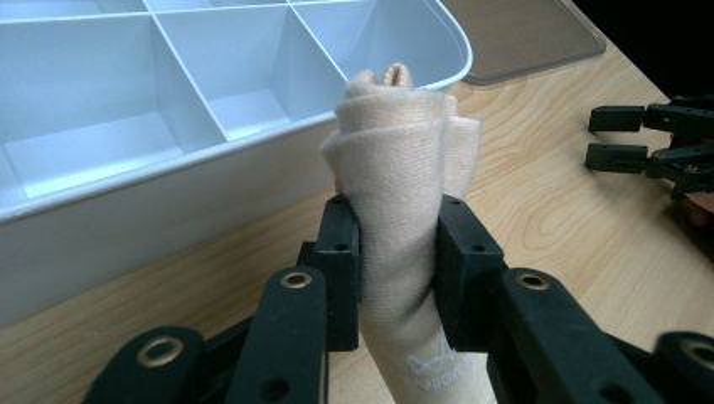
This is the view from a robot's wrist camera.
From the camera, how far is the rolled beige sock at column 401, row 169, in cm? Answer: 8.3 centimetres
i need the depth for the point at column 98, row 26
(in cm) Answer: 12.8 centimetres
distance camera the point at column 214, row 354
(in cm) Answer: 6.2 centimetres
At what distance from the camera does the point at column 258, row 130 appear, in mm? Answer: 196 millimetres
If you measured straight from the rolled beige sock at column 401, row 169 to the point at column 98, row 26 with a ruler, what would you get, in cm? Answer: 12.4 centimetres
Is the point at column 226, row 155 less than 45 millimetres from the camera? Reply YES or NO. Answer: NO
